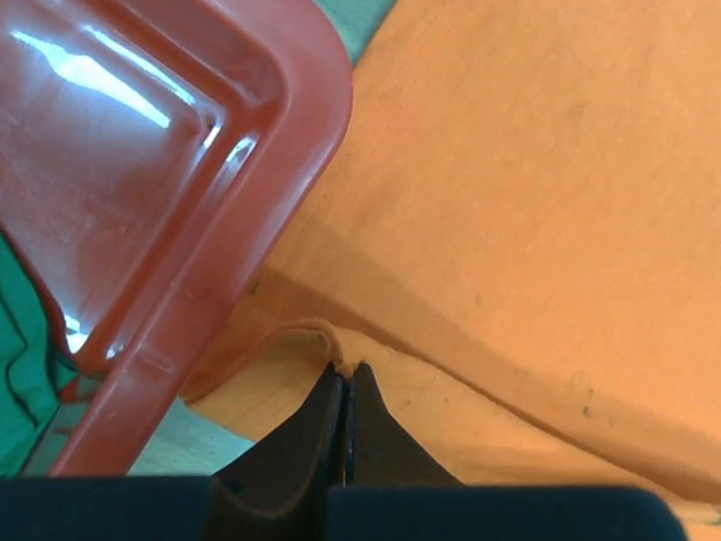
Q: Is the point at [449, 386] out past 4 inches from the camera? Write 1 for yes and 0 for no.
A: 1
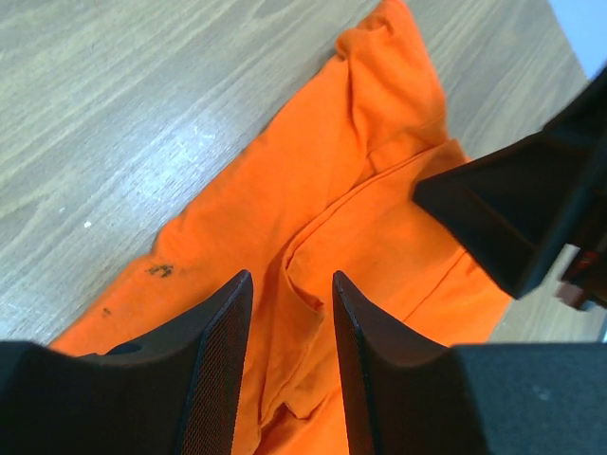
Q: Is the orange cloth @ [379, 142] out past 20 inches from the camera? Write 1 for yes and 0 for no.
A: 0
